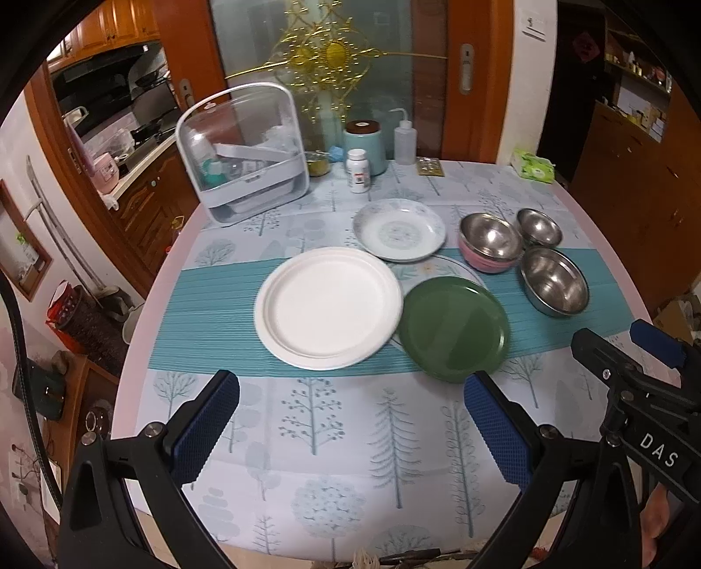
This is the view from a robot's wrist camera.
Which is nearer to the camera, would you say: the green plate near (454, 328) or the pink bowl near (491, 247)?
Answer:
the green plate
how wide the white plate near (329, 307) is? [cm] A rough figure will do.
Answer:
23 centimeters
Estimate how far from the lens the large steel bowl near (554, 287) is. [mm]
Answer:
397 millimeters
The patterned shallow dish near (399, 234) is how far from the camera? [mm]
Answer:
497 millimeters
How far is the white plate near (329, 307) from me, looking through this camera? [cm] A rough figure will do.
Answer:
42 centimeters
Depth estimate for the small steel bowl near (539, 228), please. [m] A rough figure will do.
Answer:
0.45 meters
